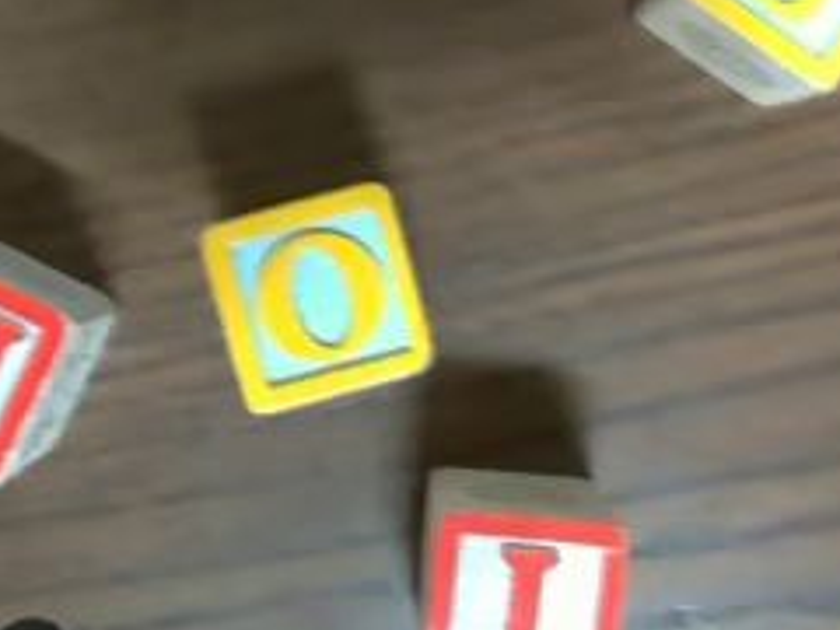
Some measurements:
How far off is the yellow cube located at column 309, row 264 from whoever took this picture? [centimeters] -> About 17.2 centimeters
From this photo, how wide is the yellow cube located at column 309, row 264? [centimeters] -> About 2.9 centimeters
